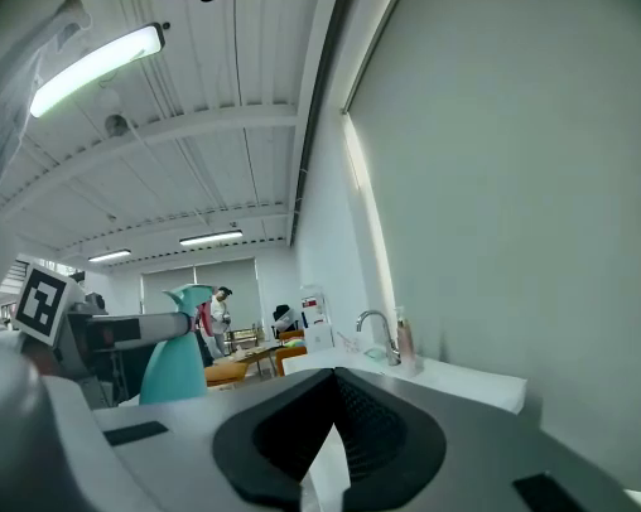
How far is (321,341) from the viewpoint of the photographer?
1944 mm

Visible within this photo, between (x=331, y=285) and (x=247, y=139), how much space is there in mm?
1824

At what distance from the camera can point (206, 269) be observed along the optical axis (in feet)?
13.03

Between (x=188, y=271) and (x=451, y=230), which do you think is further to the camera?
(x=188, y=271)

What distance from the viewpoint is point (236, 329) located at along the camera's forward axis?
12.545 ft

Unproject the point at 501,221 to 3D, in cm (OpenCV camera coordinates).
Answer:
(53.8, -11.8, 43.2)

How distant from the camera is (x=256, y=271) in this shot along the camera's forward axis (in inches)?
163.97

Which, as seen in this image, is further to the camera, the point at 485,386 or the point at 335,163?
the point at 335,163

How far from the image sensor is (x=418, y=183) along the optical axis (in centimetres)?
77.8

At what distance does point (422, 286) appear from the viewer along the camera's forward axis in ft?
2.65

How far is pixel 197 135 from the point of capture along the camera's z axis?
5.465 feet

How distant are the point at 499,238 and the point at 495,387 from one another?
0.43 metres

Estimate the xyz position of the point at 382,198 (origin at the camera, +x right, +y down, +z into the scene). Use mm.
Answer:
(364, -345, 1077)

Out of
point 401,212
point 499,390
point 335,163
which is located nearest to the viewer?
point 499,390

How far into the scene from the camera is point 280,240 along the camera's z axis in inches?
174.77

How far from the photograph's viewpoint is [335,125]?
1.35 metres

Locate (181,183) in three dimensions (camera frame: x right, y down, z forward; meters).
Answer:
(-1.905, -1.019, 2.266)

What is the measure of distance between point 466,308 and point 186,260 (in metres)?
4.93

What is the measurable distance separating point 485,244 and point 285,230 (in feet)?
13.04

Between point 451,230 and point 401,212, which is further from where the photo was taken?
point 401,212

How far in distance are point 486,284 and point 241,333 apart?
433.0cm

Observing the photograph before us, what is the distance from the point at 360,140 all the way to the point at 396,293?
1080 millimetres

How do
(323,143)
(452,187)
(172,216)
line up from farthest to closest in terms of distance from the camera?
(172,216) > (323,143) > (452,187)
